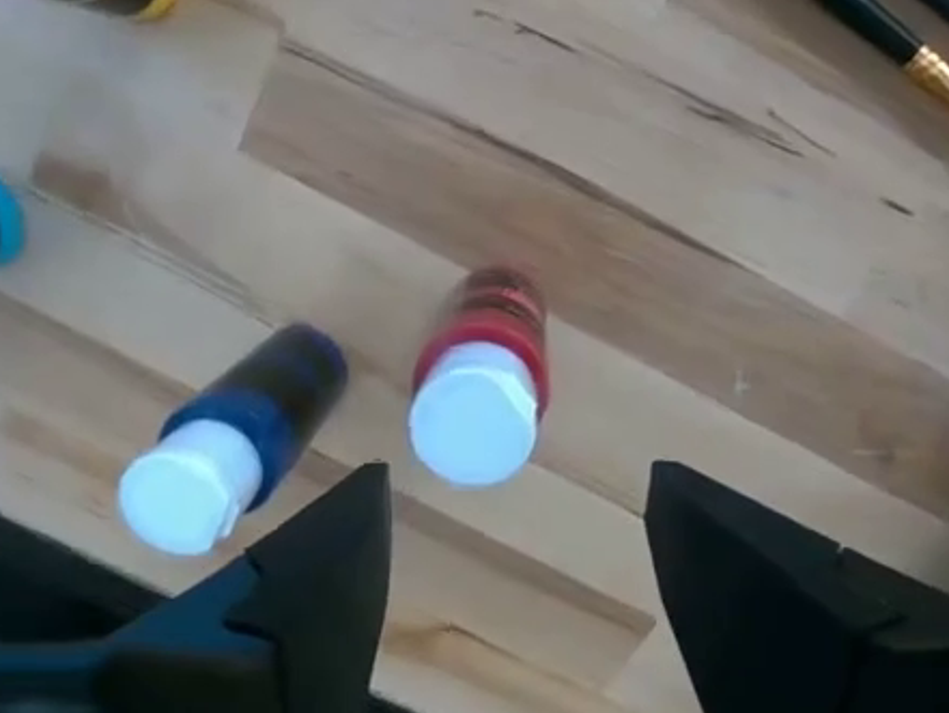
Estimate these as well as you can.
- Which way should the gripper drift, right or left, to steer clear of the small blue bottle located at (237, 434)?
= right
- On the horizontal interval spanning the centers of the small red bottle located at (480, 378) and the small blue bottle located at (237, 434), which end, left or right, is the small red bottle located at (480, 378) at?
= right
